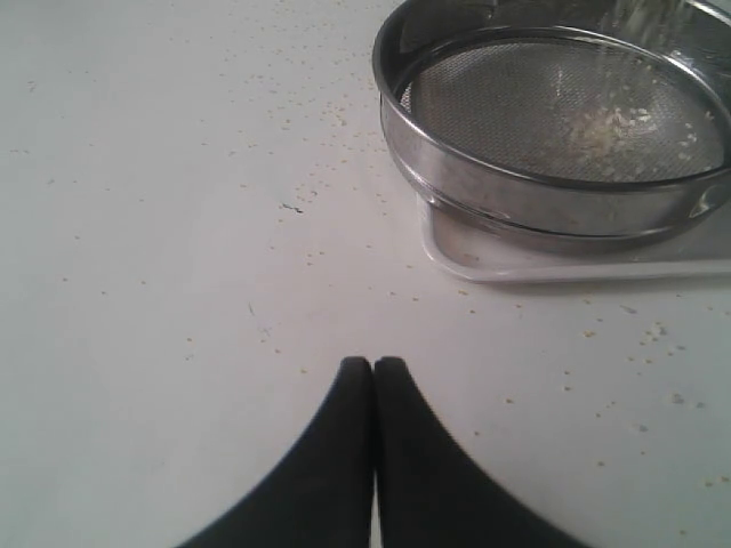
the tray at x=549, y=264 depth value: 11 inches.
the sieve at x=457, y=159 depth value: 10 inches.
pixel x=251, y=175 depth value: 13 inches.
pixel x=185, y=83 depth value: 16 inches.
pixel x=517, y=489 depth value: 8 inches.
pixel x=329, y=79 depth value: 16 inches.
the sieve at x=457, y=159 distance from the tray at x=549, y=264: 3 inches.
pixel x=237, y=193 range from camera: 13 inches.
